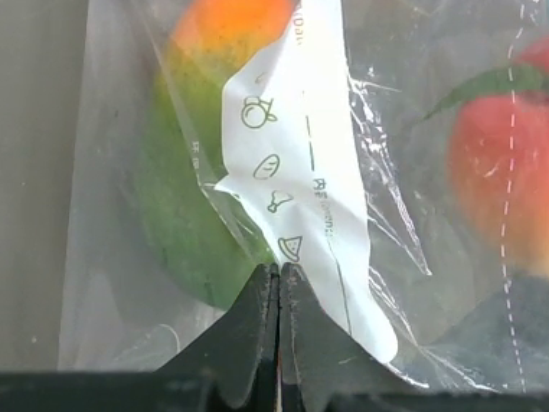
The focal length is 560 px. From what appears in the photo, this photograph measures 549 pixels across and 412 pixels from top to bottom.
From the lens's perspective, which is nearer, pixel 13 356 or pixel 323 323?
pixel 323 323

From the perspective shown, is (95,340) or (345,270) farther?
(95,340)

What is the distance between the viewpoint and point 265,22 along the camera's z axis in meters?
0.190

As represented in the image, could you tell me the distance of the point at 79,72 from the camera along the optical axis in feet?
0.705

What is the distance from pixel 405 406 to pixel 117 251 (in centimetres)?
18.6

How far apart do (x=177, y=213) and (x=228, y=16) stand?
0.232ft

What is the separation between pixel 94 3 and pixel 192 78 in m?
0.067

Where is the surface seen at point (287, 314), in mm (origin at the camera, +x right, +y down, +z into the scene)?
(2, 21, 107)

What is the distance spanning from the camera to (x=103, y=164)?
8.34 inches

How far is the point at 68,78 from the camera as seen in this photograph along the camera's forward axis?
0.213 metres

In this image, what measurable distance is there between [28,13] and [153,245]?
0.326 feet

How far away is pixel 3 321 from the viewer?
0.609 ft

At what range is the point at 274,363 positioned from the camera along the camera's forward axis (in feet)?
0.288

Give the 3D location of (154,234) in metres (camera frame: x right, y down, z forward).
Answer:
(-0.045, 0.010, 0.211)

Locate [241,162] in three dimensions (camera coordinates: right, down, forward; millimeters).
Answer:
(-9, -12, 149)

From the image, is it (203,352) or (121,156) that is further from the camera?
(121,156)

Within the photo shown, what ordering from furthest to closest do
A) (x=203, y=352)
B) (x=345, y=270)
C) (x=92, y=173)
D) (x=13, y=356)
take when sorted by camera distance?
(x=92, y=173) → (x=13, y=356) → (x=345, y=270) → (x=203, y=352)

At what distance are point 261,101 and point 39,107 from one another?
103 millimetres

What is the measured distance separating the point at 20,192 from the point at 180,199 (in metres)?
0.056

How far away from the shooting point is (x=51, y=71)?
0.210 m

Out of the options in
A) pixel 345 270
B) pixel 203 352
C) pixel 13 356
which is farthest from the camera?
pixel 13 356

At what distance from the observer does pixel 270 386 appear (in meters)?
0.083

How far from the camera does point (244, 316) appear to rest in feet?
0.347
